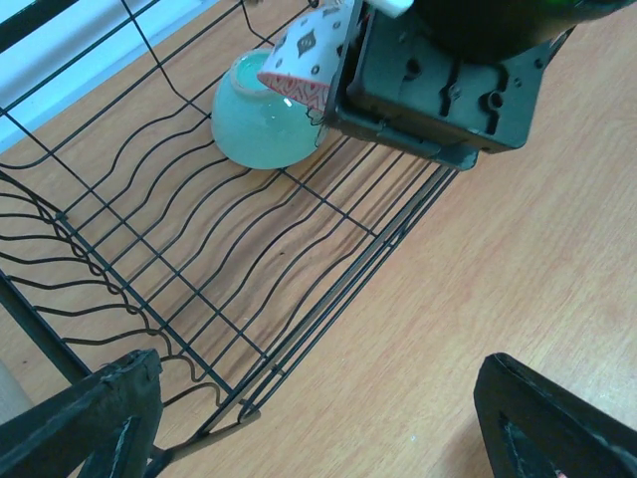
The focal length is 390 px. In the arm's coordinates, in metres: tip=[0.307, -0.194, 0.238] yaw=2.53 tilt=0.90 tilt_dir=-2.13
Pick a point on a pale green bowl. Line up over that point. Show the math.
Pale green bowl: pixel (264, 129)
Where the gripper would land: (336, 407)
Offset right in the picture ~ -0.060 m
Offset up in the picture ~ 0.219 m
Picture right, in the arm's axes = (cos(yaw), sin(yaw)) = (cos(2.53), sin(2.53)) = (-0.819, 0.574)
Picture up, in the arm's axes = (-sin(yaw), cos(yaw)) = (-0.574, -0.819)
Move = offset right * picture right + offset up * picture up = -0.060 * (-0.819, 0.574) + 0.219 * (-0.574, -0.819) = (-0.077, -0.214) m
Goal = tip + move = (0.307, -0.194) + (-0.077, -0.214) = (0.230, -0.408) m
Distance to move = sqrt((-0.077)**2 + (-0.214)**2) = 0.227 m
Lined up to begin with (within 0.02 m)? 0.227 >= 0.02, so no
